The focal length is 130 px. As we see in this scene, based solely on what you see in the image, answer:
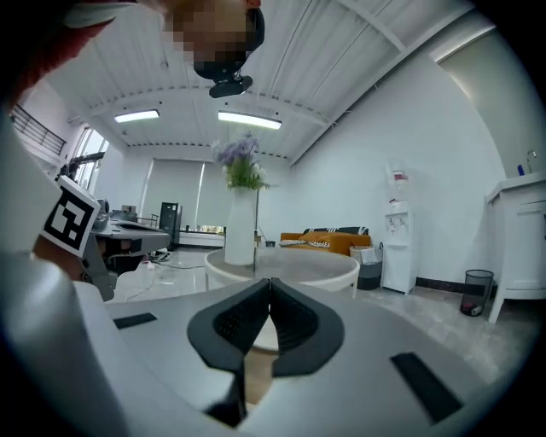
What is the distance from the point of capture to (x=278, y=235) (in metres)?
3.705

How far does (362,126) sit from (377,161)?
70.0cm

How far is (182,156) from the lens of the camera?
122.63 inches

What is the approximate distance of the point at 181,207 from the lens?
271.3 cm

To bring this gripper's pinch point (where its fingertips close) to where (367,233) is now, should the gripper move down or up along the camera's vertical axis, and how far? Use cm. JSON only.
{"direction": "down", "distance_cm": 17.4}

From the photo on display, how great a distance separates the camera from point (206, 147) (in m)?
3.286

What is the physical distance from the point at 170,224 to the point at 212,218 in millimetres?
1171

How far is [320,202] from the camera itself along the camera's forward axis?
260.6 centimetres

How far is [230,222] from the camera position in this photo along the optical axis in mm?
382

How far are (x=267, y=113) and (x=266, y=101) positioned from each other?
36.7cm

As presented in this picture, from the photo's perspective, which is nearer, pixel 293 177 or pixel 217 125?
pixel 217 125

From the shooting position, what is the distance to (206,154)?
330.4 cm

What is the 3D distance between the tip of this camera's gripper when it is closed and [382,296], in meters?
1.396

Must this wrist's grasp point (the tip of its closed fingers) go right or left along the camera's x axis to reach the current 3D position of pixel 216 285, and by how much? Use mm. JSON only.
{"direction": "left", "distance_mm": 532}

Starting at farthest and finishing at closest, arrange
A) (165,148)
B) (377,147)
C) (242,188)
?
1. (165,148)
2. (377,147)
3. (242,188)

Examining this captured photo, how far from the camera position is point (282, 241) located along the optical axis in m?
2.753

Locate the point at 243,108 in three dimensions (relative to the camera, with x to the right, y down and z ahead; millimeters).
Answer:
(-539, -2030, 1986)

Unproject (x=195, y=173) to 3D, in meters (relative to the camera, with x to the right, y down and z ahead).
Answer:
(-2.207, -1.249, 3.322)

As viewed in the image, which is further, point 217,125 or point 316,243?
point 217,125

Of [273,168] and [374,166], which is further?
[273,168]

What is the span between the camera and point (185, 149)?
3.120 m

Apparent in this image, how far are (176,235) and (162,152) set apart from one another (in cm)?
261.7

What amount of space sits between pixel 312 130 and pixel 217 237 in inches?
137.82

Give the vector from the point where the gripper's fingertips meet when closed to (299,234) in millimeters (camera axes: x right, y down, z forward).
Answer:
(604, 335, 2740)

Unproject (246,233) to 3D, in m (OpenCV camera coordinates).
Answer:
(-0.078, 0.049, 0.380)

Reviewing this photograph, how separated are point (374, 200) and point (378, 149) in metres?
0.708

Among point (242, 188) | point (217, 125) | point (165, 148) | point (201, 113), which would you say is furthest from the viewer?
point (165, 148)
